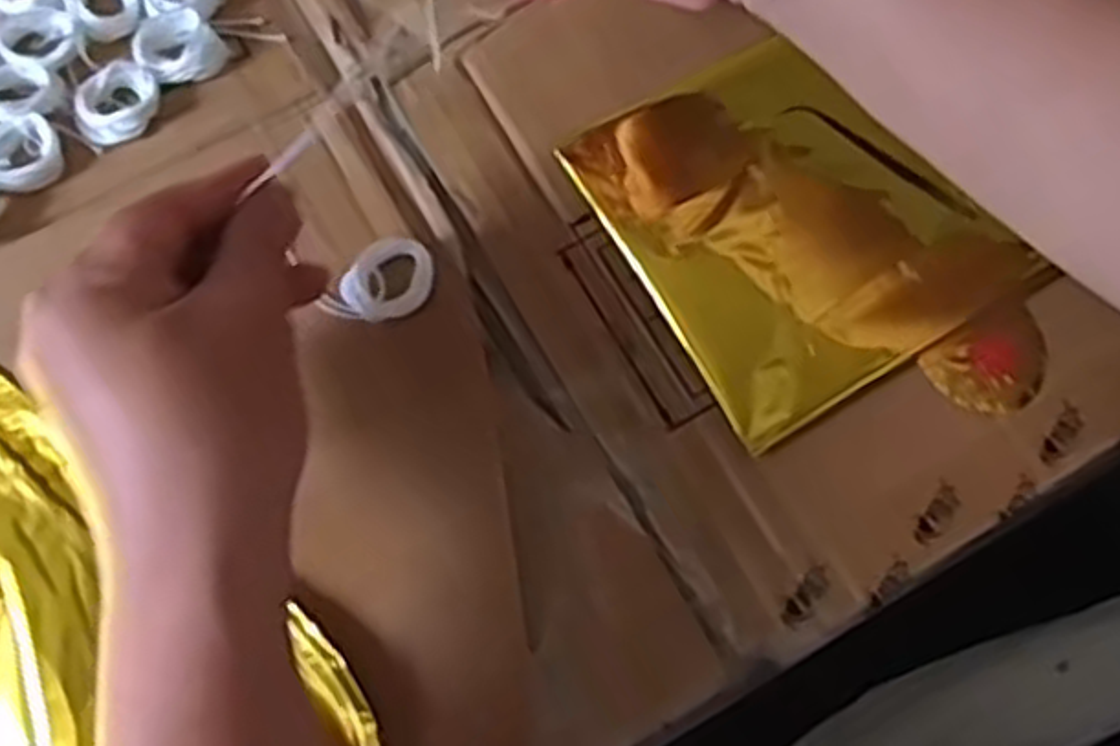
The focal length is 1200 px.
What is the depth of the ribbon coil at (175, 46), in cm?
43.1
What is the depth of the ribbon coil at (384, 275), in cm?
40.0
